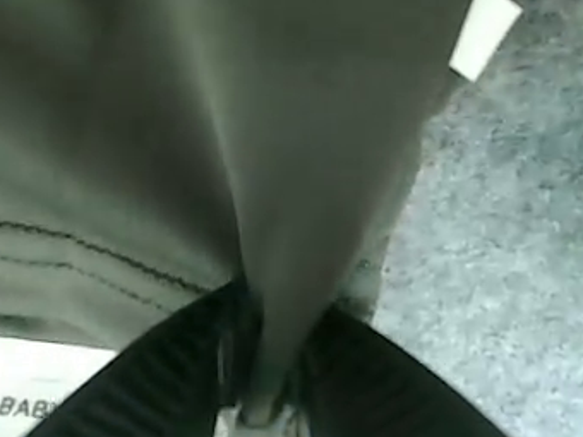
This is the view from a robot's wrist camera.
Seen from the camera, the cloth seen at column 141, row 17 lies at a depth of 12.5cm.
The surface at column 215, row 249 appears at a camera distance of 13.7cm.
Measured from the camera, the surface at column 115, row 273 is 13.8cm away.
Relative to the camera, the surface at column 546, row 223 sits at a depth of 17.1cm.
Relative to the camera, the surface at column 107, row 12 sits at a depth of 12.4cm.
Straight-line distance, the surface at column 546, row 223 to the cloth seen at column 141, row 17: 9.9cm.
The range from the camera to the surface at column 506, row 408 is 19.4cm.
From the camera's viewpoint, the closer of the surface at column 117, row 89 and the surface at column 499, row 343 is the surface at column 117, row 89.
